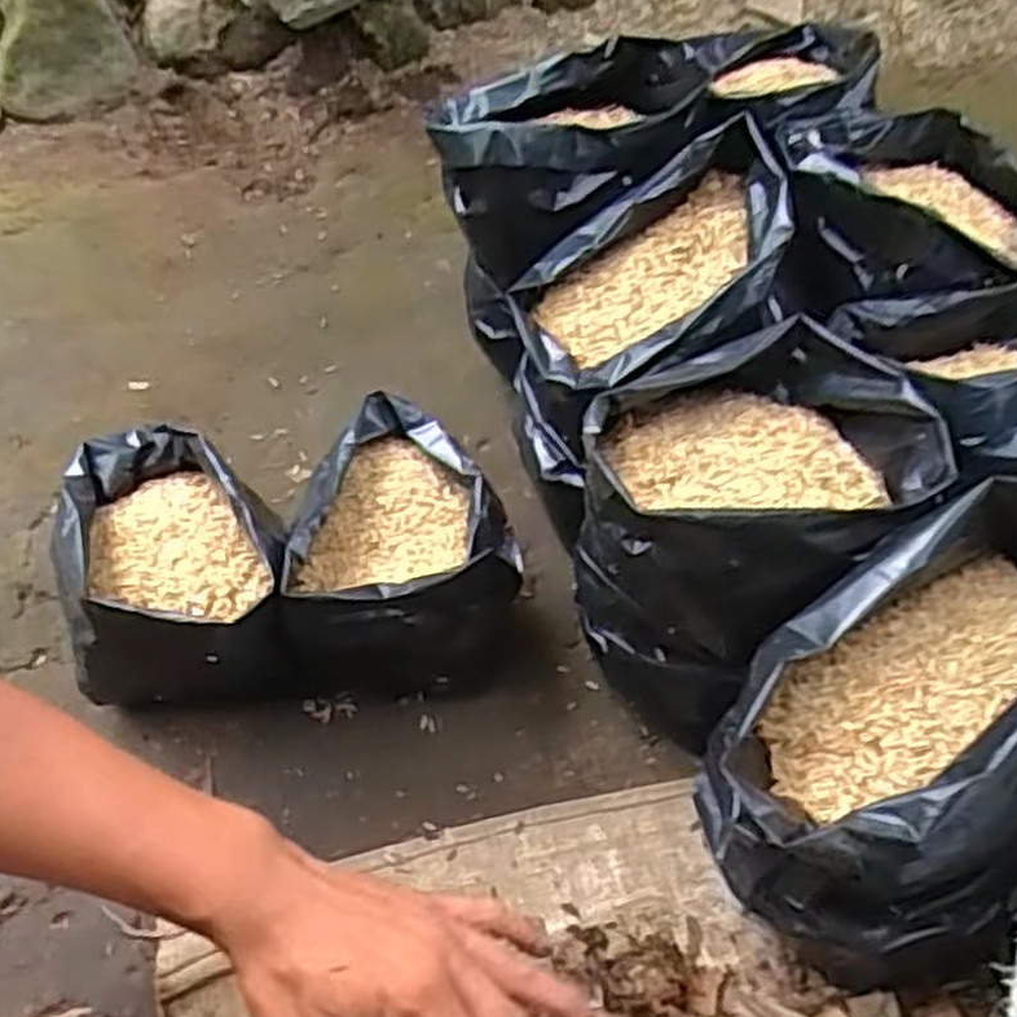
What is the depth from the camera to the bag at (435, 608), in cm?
61.8
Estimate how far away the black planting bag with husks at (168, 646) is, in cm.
60.9
